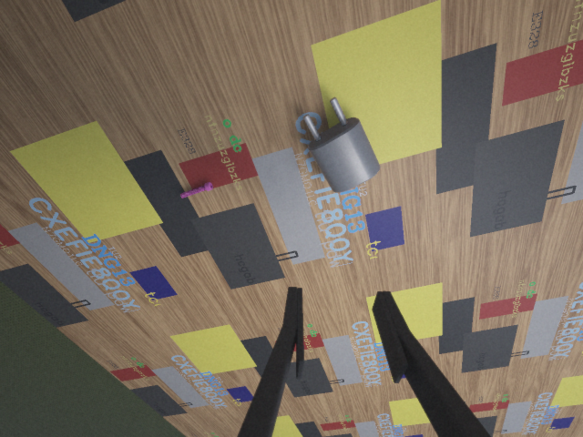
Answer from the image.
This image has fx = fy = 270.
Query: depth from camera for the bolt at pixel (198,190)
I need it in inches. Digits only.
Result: 8.1
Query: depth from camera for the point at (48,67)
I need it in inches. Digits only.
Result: 6.5
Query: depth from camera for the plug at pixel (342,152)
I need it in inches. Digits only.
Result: 6.6
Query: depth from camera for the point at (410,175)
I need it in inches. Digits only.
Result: 8.0
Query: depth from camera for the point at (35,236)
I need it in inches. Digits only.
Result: 9.2
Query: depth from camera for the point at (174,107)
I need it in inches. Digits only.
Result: 7.0
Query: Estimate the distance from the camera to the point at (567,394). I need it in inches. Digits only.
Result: 14.7
